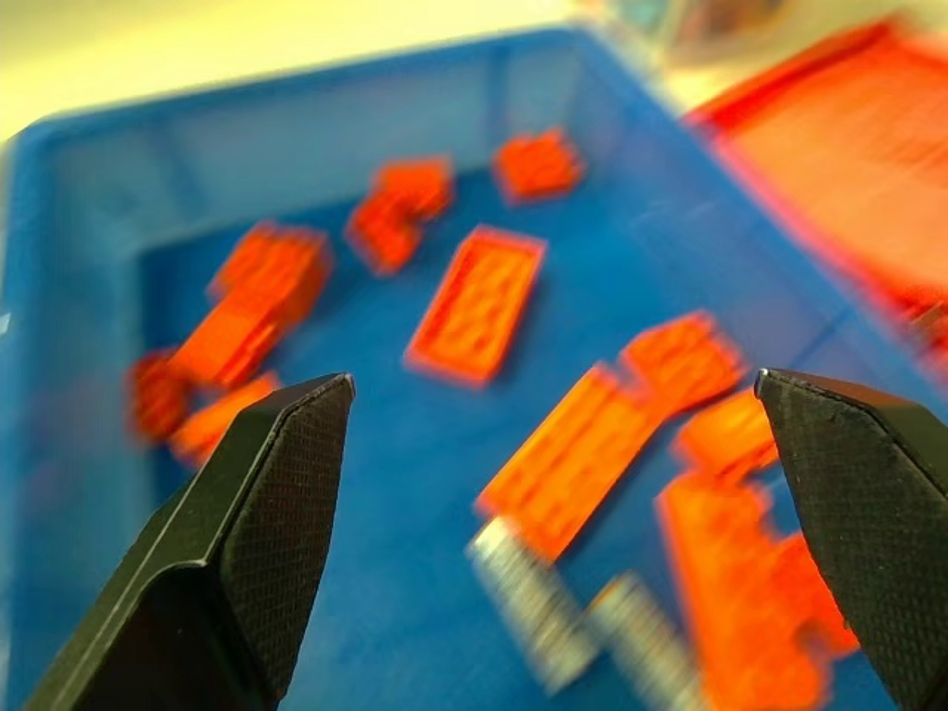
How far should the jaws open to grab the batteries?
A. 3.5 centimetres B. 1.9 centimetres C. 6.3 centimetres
B. 1.9 centimetres

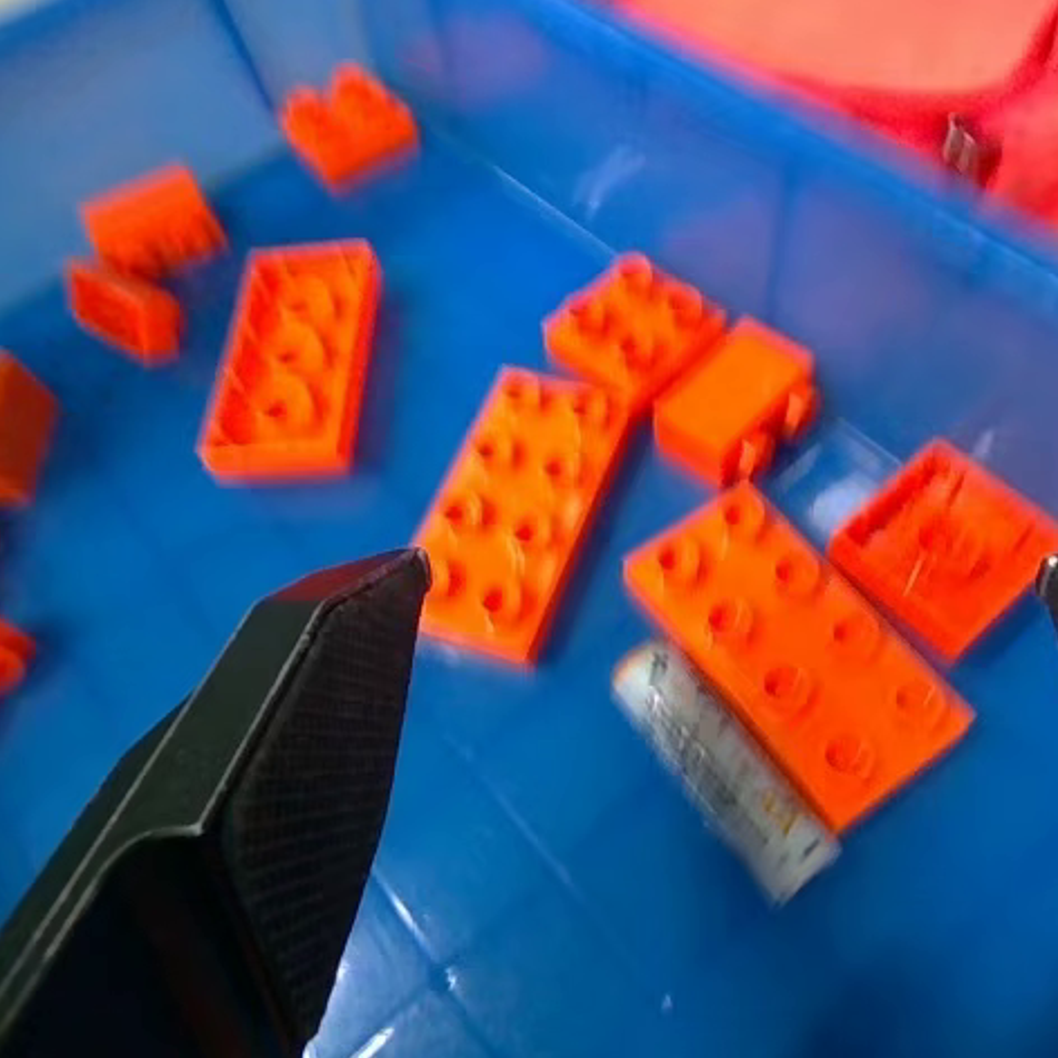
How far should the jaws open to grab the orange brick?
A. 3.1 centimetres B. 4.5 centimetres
A. 3.1 centimetres

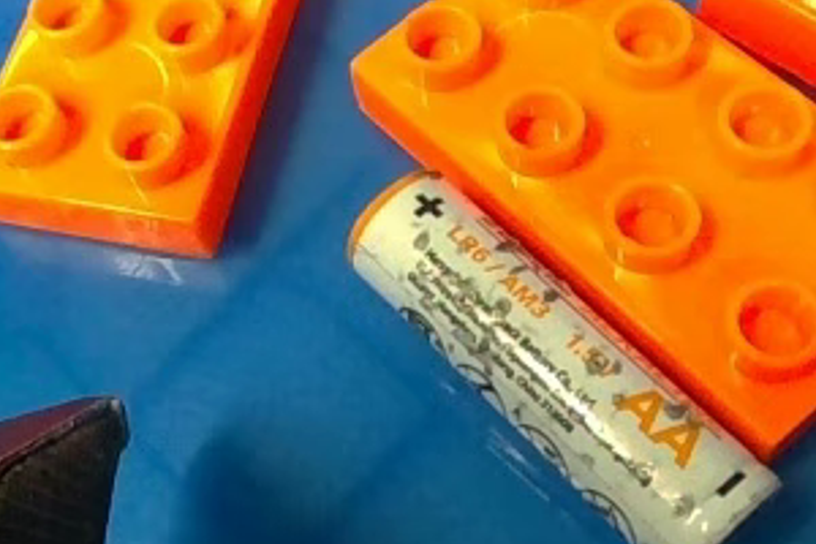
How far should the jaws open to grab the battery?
1.3 centimetres.

